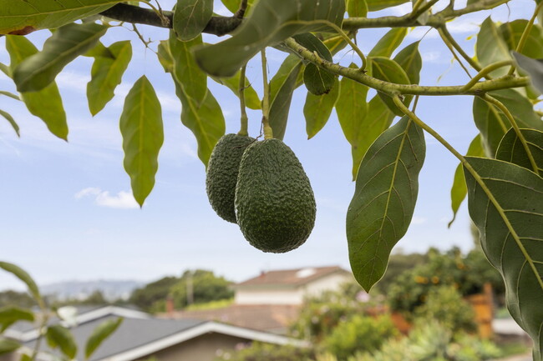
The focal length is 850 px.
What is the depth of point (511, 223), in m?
0.752
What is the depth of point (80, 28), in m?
0.764
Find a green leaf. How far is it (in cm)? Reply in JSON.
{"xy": [383, 198], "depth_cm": 76.5}
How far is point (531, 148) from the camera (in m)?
0.761
